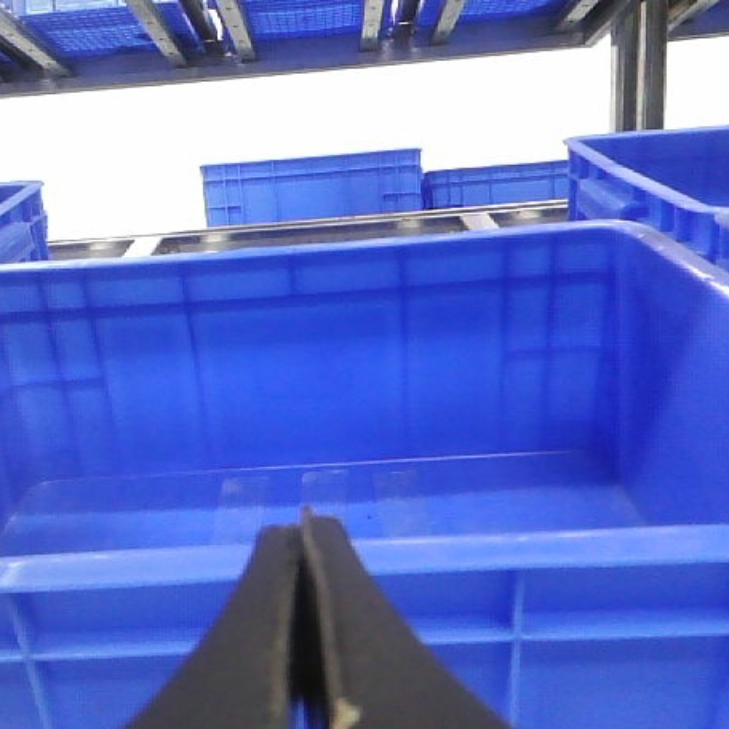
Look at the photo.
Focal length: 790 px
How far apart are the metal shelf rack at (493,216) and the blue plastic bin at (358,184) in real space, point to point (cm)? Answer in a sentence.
From the metal shelf rack at (493,216) to the blue plastic bin at (358,184) it is 44.5cm.

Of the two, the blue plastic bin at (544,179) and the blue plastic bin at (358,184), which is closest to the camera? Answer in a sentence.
Out of the blue plastic bin at (544,179) and the blue plastic bin at (358,184), closest to the camera is the blue plastic bin at (358,184).

